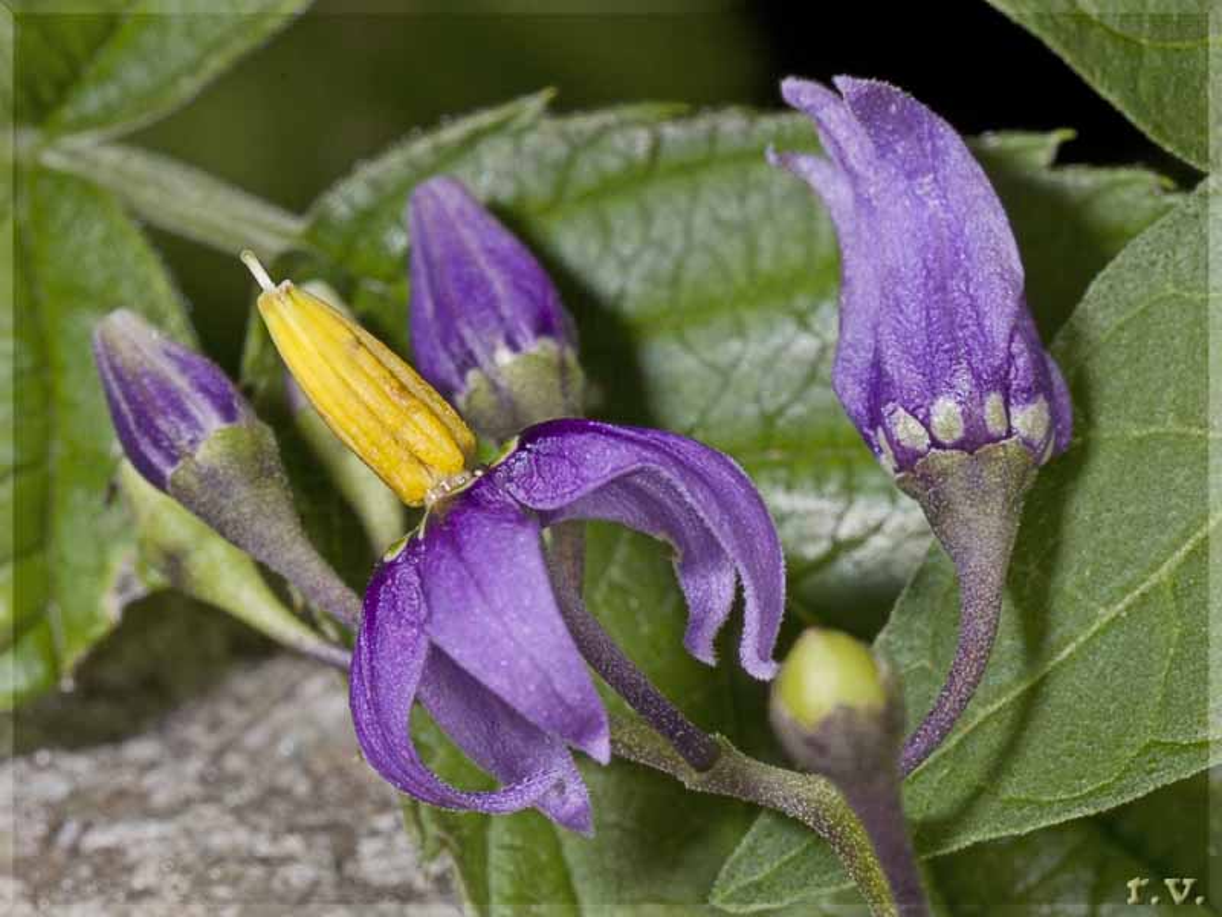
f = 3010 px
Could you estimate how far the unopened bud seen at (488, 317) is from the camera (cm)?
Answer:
9.7 cm.
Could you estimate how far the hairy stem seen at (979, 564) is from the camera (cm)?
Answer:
8.6 cm.
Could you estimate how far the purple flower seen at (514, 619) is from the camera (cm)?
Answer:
7.9 cm.
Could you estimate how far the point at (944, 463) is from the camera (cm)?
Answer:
8.7 cm.
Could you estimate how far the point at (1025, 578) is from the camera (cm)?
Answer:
8.9 cm.
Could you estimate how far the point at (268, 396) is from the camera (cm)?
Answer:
10.4 cm.
